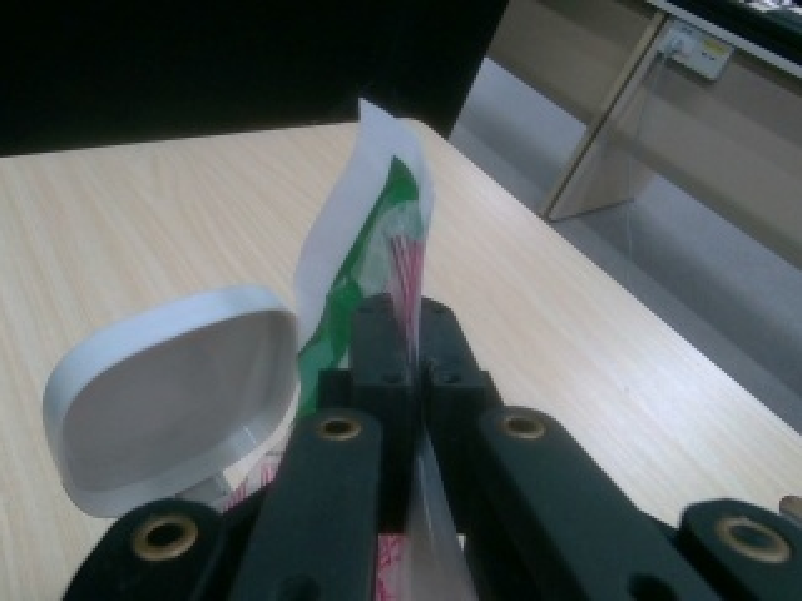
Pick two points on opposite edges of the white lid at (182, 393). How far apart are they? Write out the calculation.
Actual span: about 7.1 cm
Edges: (51, 444), (294, 351)
Apparent span = sqrt((294 - 51)^2 + (444 - 351)^2) = 260 px
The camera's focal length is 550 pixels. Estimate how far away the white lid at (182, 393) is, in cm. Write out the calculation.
Depth = focal length * actual span / apparent span = 550 * 7.1 / 260 = 15.0 cm
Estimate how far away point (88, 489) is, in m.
0.153
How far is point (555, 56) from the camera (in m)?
1.645
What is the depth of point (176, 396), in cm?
15.5
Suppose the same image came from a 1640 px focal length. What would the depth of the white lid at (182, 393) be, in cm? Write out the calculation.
Depth = focal length * actual span / apparent span = 1640 * 7.1 / 260 = 44.8 cm
